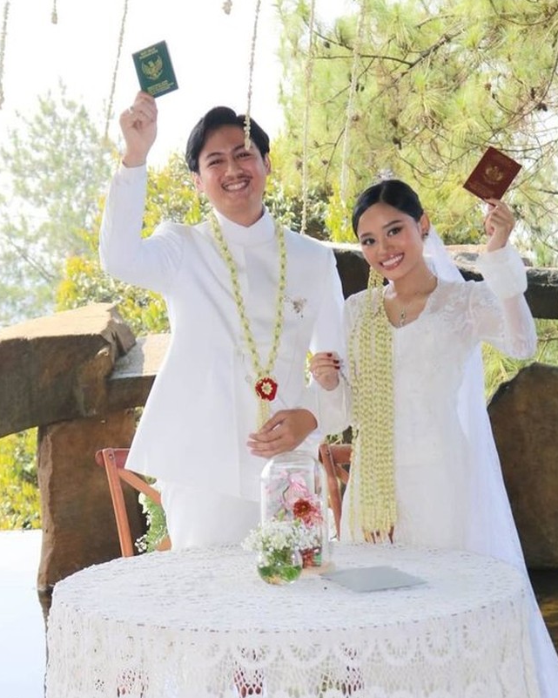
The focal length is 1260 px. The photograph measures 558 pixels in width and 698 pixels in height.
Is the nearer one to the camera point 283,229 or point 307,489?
point 307,489

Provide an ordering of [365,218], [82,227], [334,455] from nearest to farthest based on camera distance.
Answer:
[365,218]
[334,455]
[82,227]

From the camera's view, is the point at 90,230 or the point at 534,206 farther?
the point at 90,230

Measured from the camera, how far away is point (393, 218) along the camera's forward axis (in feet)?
10.1

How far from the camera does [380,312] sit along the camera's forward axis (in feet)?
10.3

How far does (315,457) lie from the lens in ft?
9.29

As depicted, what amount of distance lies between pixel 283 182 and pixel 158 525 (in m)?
3.31

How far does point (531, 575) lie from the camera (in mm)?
6909

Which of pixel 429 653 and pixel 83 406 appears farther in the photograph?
pixel 83 406

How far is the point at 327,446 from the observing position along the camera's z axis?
4.10 m

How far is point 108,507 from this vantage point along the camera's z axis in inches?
275

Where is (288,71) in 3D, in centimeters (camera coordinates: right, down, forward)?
(6, -187, 848)

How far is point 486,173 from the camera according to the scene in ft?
9.38

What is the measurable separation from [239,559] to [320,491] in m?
0.24

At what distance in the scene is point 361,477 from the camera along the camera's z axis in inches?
121

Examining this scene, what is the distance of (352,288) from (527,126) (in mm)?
1505

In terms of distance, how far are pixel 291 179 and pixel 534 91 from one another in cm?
207

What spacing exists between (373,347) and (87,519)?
4164 mm

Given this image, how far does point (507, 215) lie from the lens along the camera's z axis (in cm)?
287

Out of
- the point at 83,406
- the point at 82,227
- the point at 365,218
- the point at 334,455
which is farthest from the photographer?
the point at 82,227

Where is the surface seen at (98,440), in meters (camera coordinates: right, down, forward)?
(-0.99, 0.50, 6.92)

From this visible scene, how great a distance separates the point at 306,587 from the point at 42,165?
20.3 meters

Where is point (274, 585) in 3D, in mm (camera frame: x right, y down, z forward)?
(-8, 457, 2438)
